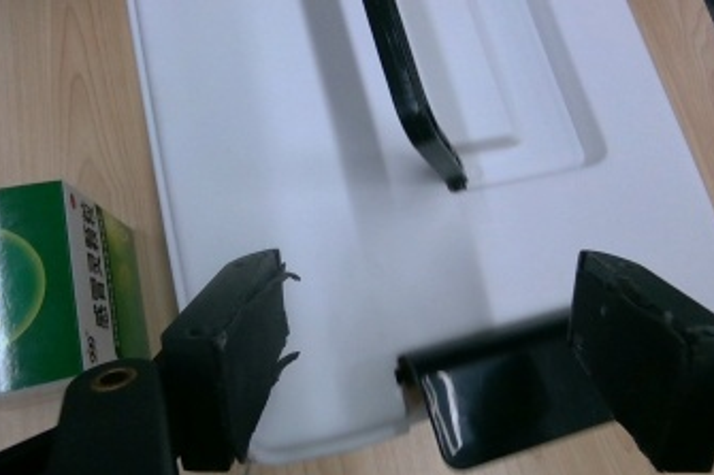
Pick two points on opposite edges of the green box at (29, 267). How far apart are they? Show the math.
Real size ≈ 8.2 cm
Edges: (18, 188), (45, 382)
Size in pixels = sqrt((45 - 18)^2 + (382 - 188)^2) = 196 px
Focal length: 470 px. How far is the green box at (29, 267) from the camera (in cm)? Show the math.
Distance = focal length * real size / size in pixels = 470 * 8.2 / 196 = 19.7 cm
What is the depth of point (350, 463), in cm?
25.6
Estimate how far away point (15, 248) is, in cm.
18.8
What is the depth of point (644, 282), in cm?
8.2
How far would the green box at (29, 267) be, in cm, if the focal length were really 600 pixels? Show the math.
Distance = focal length * real size / size in pixels = 600 * 8.2 / 196 = 25.1 cm
